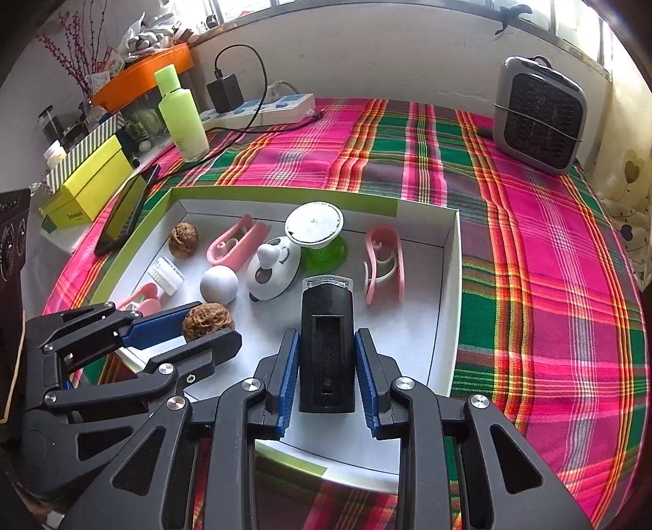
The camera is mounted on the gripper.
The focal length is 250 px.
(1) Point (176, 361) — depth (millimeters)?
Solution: 97
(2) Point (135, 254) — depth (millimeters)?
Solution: 173
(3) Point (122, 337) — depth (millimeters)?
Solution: 101
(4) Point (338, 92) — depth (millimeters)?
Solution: 417
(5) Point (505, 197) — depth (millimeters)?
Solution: 180
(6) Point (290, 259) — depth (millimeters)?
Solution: 143
